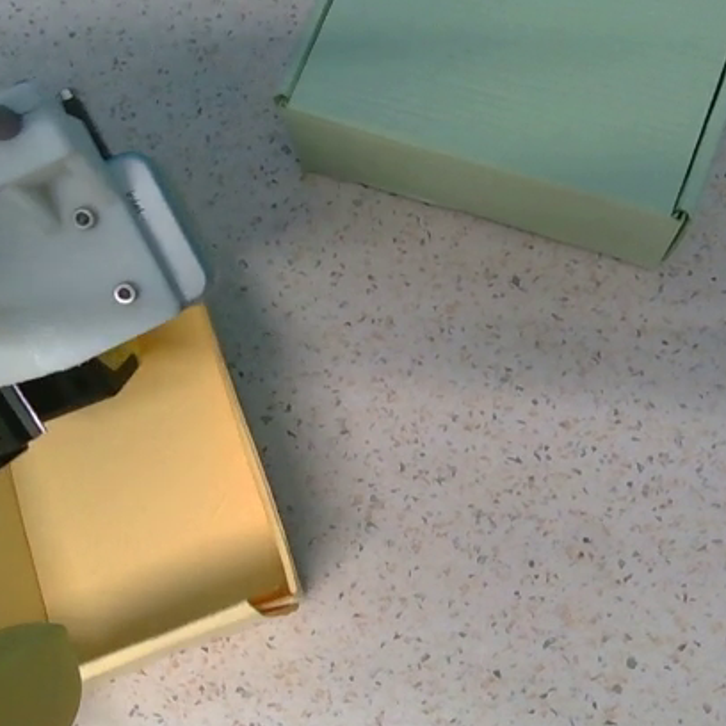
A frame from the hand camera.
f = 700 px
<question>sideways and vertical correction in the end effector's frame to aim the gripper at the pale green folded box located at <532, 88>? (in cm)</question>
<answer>Right: 3.9 cm; up: 6.3 cm</answer>
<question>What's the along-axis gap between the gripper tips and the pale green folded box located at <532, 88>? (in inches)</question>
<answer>Roughly 7.5 in</answer>
